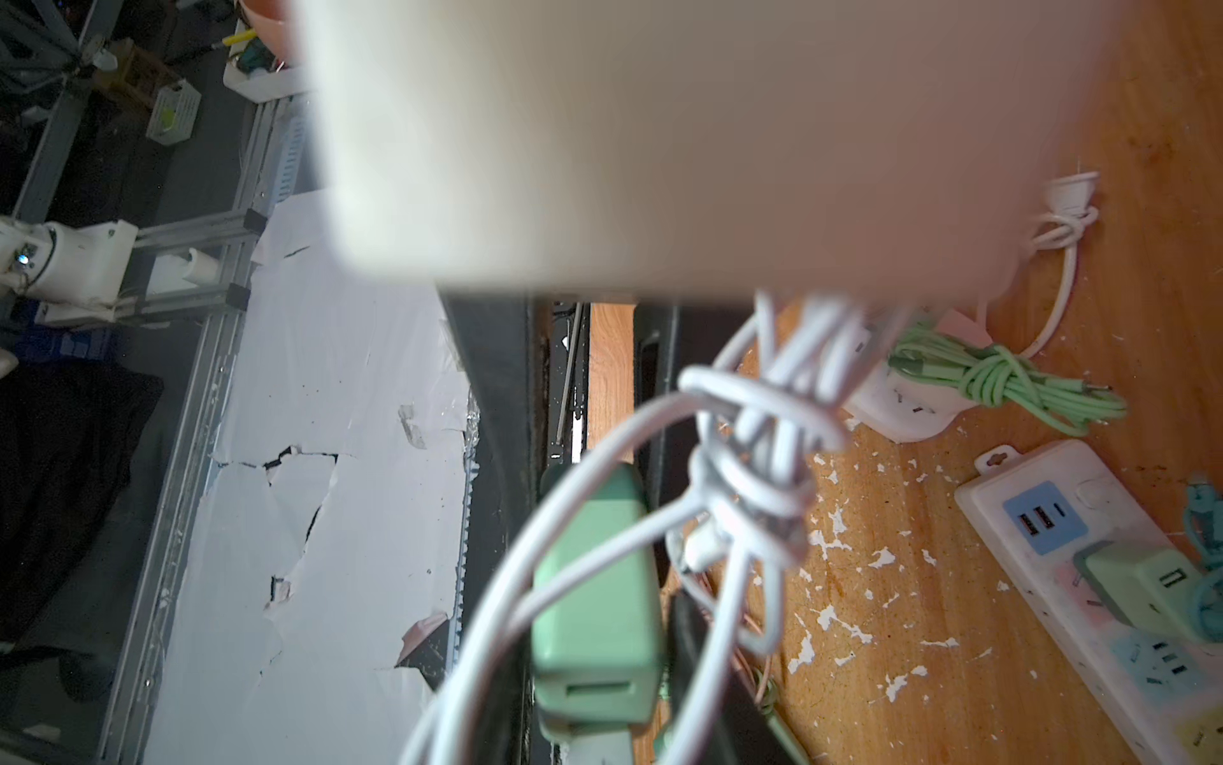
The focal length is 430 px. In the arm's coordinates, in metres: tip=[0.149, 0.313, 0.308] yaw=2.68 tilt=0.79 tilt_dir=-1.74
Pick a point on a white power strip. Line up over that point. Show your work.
White power strip: at (1046, 500)
Spot straight below the gripper: (592, 614)
Error right in the image: about 0.236 m
Error up in the image: about 0.021 m
Image right, in the arm's axes = (cos(yaw), sin(yaw)) = (cos(2.68), sin(2.68)) = (-0.895, 0.445)
Image up, in the arm's axes = (-sin(yaw), cos(yaw)) = (-0.445, -0.895)
Move = error right * image right + error up * image up = 0.236 * (-0.895, 0.445) + 0.021 * (-0.445, -0.895) = (-0.221, 0.086) m
New position = tip + move = (0.149, 0.313) + (-0.221, 0.086) = (-0.072, 0.399) m
Length of the move = sqrt((-0.221)^2 + 0.086^2) = 0.237 m
Already lined up (within 0.02 m)? 0.237 >= 0.02, so no
